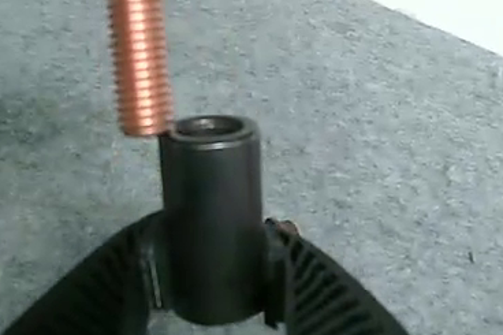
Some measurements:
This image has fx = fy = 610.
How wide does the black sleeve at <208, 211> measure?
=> Approximately 0.7 in
